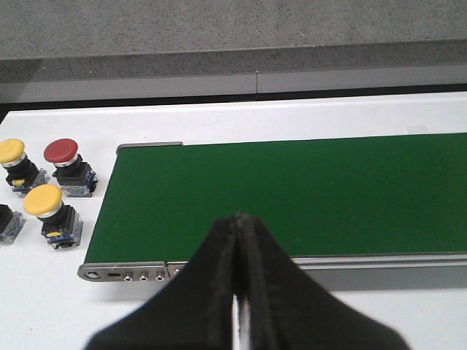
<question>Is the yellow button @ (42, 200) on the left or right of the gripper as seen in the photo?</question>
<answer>left</answer>
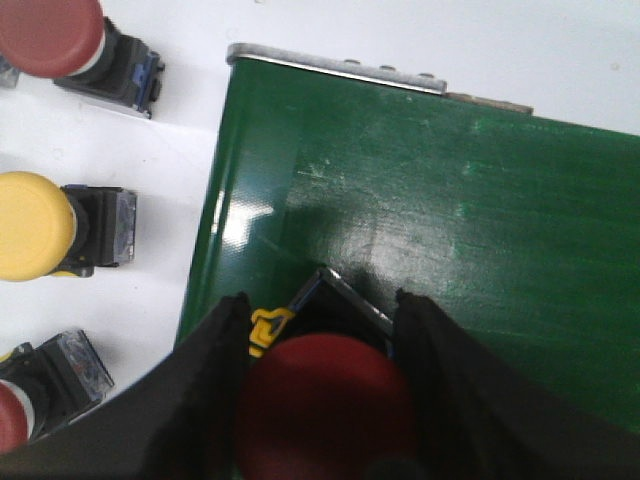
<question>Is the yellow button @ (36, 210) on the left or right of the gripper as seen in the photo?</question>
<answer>left</answer>
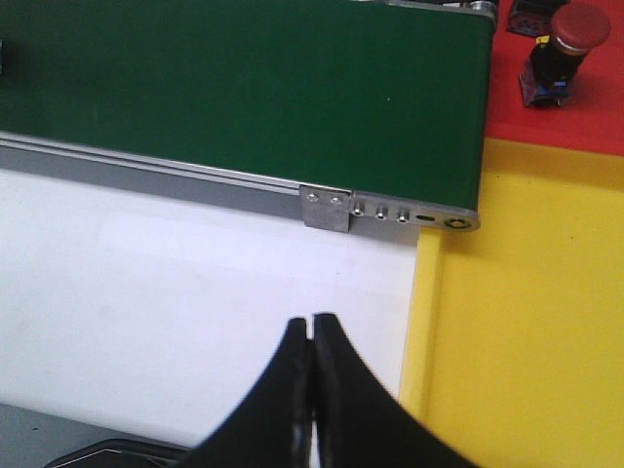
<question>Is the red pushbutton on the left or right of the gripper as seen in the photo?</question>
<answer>right</answer>
